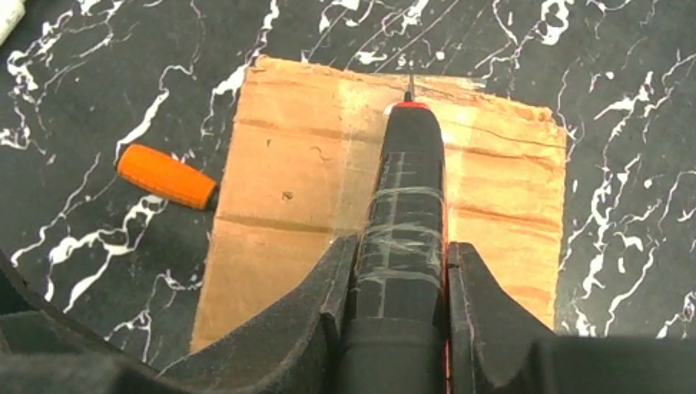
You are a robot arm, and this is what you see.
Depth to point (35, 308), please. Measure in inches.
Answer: approx. 9 in
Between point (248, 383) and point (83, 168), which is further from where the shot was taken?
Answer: point (83, 168)
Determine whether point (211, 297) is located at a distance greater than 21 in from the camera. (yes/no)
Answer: no
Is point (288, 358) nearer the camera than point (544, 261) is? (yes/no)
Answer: yes
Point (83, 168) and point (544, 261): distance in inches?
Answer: approx. 14 in
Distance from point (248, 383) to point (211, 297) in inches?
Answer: approx. 7 in
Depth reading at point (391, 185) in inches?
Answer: approx. 5 in
